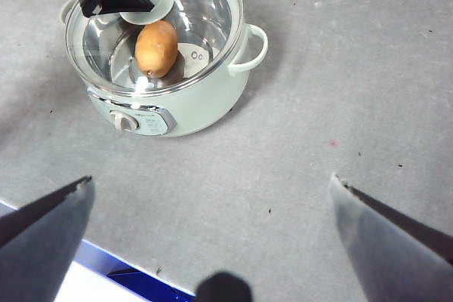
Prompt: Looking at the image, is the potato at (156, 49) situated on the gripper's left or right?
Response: From what I can see, left.

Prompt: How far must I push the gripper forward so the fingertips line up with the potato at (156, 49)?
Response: 353 millimetres or so.

